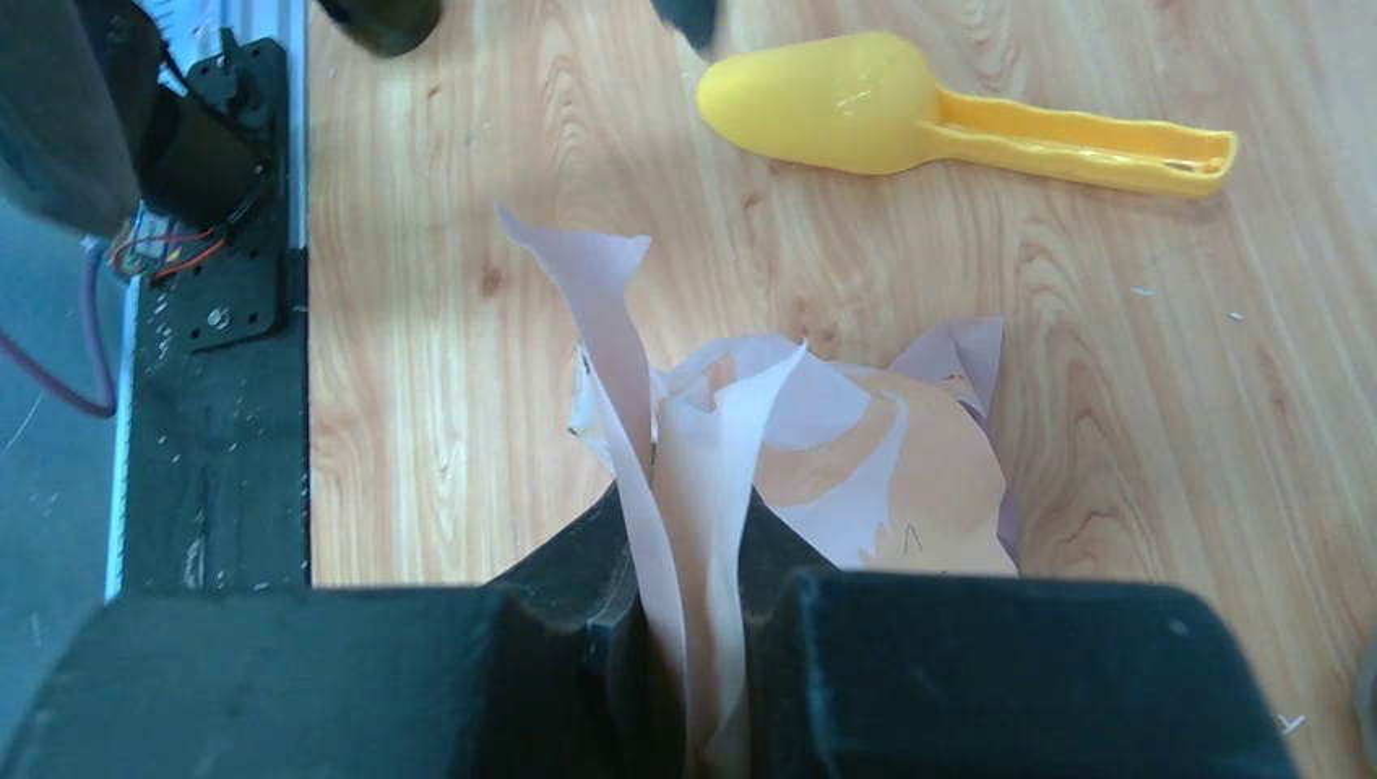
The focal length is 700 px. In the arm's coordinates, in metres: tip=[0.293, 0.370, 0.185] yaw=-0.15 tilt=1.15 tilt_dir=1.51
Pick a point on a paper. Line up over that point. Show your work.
Paper: at (858, 442)
Where the gripper would land: (750, 522)
Offset right in the picture ~ 0.045 m
Offset up in the picture ~ 0.012 m
Picture right, in the arm's axes = (cos(yaw), sin(yaw)) = (cos(-0.15), sin(-0.15)) = (0.989, -0.149)
Picture up, in the arm's axes = (-sin(yaw), cos(yaw)) = (0.149, 0.989)
Move = offset right * picture right + offset up * picture up = 0.045 * (0.989, -0.149) + 0.012 * (0.149, 0.989) = (0.046, 0.005) m
Goal = tip + move = (0.293, 0.370) + (0.046, 0.005) = (0.339, 0.375) m
Distance to move = sqrt(0.046**2 + 0.005**2) = 0.046 m
Lined up before the move (within 0.02 m)? 0.046 >= 0.02, so no
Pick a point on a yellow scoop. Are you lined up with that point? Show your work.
Yellow scoop: at (838, 104)
Where the gripper would land: (750, 522)
Offset right in the picture ~ 0.050 m
Offset up in the picture ~ 0.176 m
Picture right, in the arm's axes = (cos(yaw), sin(yaw)) = (cos(-0.15), sin(-0.15)) = (0.989, -0.149)
Picture up, in the arm's axes = (-sin(yaw), cos(yaw)) = (0.149, 0.989)
Move = offset right * picture right + offset up * picture up = 0.050 * (0.989, -0.149) + 0.176 * (0.149, 0.989) = (0.076, 0.167) m
Goal = tip + move = (0.293, 0.370) + (0.076, 0.167) = (0.369, 0.537) m
Distance to move = sqrt(0.076**2 + 0.167**2) = 0.183 m
Lined up (within 0.02 m)? 0.183 >= 0.02, so no
